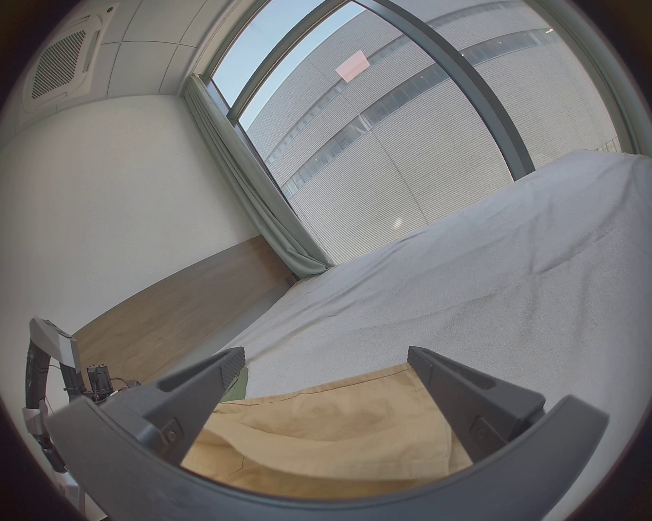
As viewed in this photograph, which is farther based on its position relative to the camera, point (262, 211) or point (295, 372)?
point (262, 211)

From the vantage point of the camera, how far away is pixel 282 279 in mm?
1300

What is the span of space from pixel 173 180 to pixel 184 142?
46.0 cm

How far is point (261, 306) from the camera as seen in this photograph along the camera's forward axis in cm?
110.9

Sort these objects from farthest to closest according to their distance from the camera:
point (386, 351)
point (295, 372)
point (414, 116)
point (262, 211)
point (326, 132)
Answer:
point (262, 211), point (326, 132), point (414, 116), point (295, 372), point (386, 351)

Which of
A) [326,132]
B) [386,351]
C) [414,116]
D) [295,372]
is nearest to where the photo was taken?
[386,351]

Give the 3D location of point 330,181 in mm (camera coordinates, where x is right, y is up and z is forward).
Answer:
(41, 521, 1100)

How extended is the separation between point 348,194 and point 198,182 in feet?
3.705

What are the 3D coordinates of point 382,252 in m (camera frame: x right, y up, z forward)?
(0.276, 0.039, 0.822)

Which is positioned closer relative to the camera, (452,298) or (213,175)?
(452,298)

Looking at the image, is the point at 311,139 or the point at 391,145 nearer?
the point at 391,145

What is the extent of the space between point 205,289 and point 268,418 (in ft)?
2.964

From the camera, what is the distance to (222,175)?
124.9 cm

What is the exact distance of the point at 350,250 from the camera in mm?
1200

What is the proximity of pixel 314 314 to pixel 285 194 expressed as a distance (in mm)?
1000

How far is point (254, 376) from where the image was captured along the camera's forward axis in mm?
390

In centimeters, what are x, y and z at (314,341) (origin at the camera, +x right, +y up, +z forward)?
(-2.5, -20.1, 41.6)

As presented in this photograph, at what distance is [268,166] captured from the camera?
1247mm

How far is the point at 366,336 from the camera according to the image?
323mm

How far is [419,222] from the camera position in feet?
3.137

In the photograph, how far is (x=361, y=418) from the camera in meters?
0.156

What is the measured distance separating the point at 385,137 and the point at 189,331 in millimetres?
1505

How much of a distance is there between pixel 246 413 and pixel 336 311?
349mm
